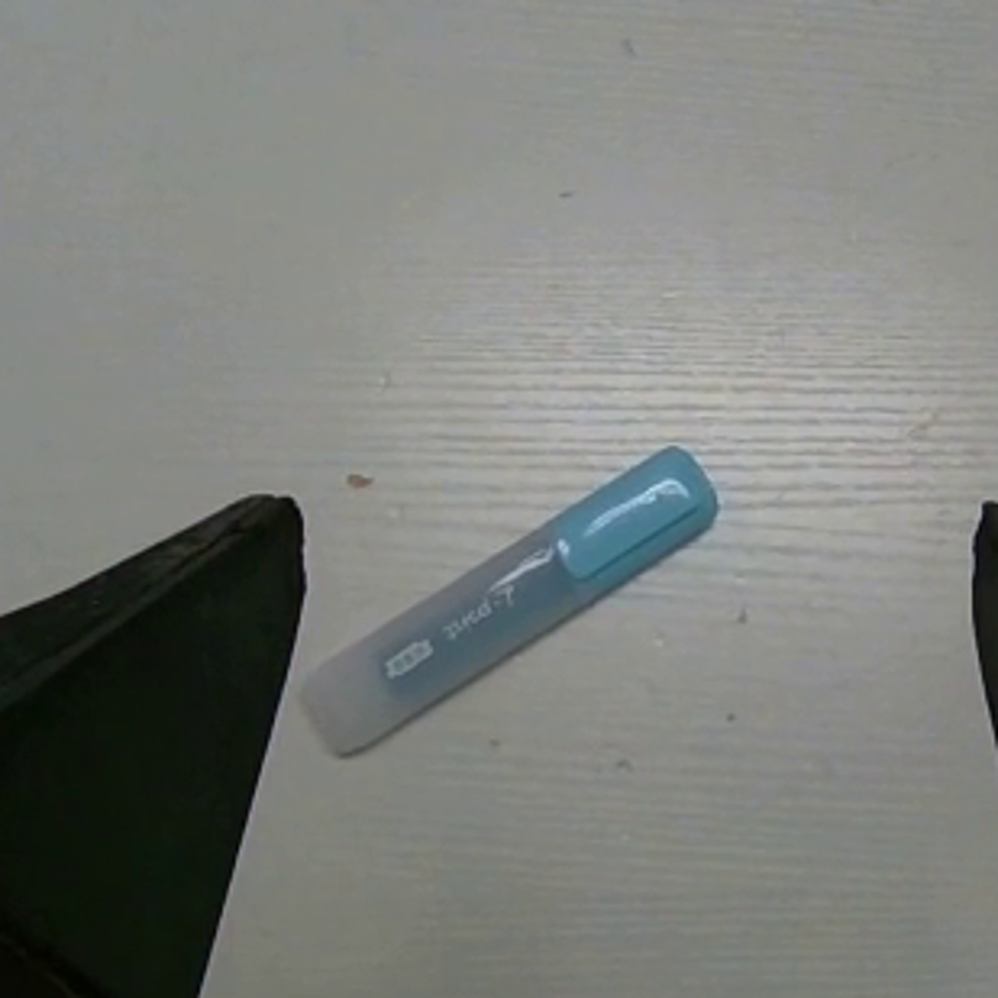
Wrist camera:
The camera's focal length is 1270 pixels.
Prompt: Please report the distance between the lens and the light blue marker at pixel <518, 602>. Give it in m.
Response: 0.330 m

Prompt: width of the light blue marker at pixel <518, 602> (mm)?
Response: 25 mm

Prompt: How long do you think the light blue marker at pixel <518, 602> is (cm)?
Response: 12.0 cm

